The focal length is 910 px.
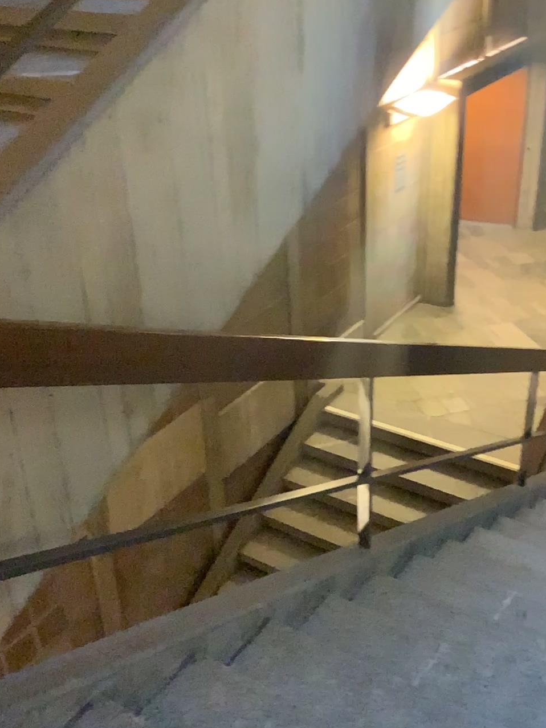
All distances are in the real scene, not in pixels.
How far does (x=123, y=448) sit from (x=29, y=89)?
131cm

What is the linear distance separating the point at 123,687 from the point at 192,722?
176mm

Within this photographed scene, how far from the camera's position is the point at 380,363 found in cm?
277

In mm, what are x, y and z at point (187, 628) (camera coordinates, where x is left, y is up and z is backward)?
(215, -671, -2312)

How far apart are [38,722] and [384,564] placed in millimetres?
1694

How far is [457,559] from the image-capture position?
366cm

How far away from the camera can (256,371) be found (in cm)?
224

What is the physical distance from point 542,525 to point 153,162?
9.94 ft

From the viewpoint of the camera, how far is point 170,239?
2200 mm

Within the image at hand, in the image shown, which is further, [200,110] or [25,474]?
[200,110]

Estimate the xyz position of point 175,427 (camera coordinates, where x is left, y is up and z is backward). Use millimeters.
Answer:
(251, -163, -2341)

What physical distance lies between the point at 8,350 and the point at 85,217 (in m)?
0.49

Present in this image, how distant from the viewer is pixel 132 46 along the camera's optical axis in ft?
6.48

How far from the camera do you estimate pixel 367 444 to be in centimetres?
358

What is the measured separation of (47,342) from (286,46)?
119 centimetres

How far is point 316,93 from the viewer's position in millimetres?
2594

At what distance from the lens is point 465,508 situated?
13.9 ft

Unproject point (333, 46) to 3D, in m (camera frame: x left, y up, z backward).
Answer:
(-0.17, 0.92, -2.61)

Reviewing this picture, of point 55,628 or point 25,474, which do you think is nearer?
point 25,474

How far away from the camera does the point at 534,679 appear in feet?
8.74
